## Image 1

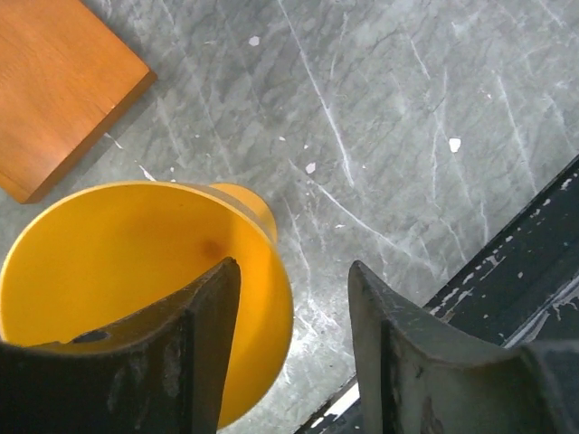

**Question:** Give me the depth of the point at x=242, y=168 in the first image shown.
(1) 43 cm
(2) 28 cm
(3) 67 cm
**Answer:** (2)

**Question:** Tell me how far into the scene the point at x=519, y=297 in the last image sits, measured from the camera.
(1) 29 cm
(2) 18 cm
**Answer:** (1)

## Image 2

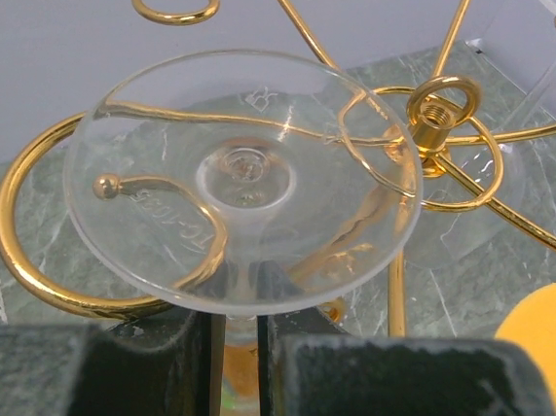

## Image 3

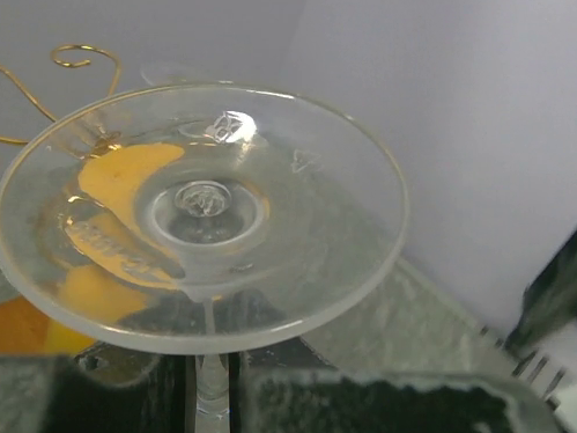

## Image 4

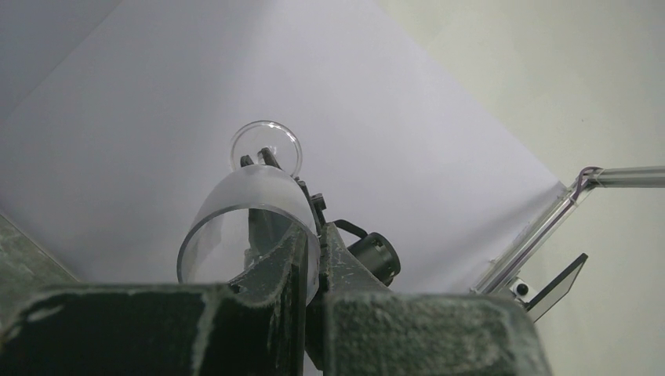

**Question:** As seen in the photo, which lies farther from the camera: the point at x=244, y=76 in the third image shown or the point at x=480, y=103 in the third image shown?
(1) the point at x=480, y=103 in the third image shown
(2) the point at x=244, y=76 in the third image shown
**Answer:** (2)

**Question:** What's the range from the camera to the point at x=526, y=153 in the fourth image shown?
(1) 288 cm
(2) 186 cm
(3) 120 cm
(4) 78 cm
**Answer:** (4)

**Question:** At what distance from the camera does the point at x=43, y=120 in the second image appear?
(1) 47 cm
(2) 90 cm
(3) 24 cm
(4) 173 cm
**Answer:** (1)

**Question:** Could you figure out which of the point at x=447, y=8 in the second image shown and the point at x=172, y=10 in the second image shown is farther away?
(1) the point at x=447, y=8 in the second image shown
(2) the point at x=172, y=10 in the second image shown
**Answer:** (1)

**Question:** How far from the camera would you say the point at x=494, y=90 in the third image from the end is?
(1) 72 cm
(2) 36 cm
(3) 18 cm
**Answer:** (1)

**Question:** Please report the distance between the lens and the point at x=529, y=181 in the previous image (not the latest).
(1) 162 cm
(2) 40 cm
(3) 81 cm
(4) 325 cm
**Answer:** (3)

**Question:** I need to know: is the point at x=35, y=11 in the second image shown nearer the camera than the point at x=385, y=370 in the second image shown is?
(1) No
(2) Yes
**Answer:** (1)

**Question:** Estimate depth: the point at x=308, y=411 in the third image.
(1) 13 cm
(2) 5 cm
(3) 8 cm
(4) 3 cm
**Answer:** (4)

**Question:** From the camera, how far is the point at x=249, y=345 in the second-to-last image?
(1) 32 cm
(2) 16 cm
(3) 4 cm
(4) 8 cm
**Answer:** (4)

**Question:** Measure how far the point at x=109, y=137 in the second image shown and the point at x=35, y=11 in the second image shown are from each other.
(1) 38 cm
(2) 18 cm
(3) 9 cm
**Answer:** (1)

